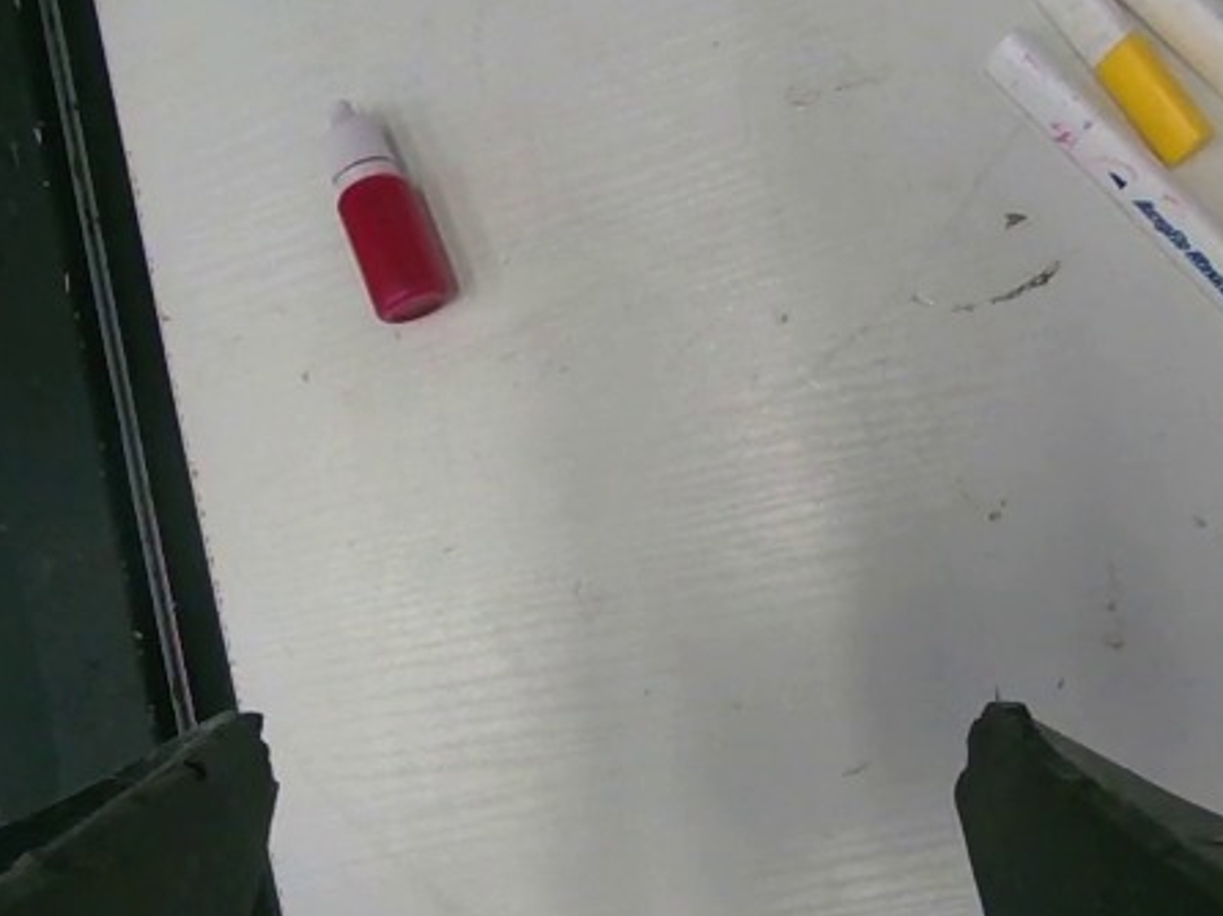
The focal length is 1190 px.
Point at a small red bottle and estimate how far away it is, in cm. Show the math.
Location: (385, 212)
Edges: (344, 101), (421, 312)
Size in pixels = √((421 - 344)² + (312 - 101)²) = 225 px
Actual size ≈ 6.1 cm
Distance from the camera = focal length × actual size / size in pixels = 1190 × 6.1 / 225 = 32.3 cm
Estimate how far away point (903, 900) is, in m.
0.303
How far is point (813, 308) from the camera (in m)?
0.300
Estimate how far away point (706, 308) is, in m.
0.305
